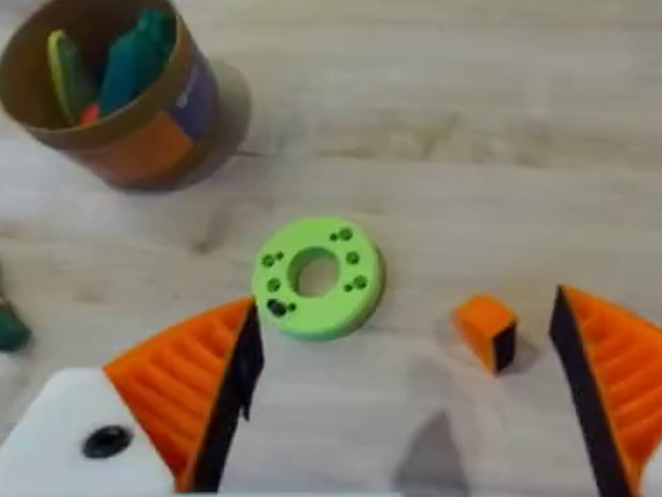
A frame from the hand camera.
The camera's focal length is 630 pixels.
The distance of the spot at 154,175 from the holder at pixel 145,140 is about 39 millimetres.
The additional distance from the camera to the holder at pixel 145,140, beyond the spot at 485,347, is 129 millimetres.
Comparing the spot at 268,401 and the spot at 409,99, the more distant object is the spot at 409,99.
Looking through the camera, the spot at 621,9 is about 475 millimetres away.
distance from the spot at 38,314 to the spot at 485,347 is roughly 341 millimetres
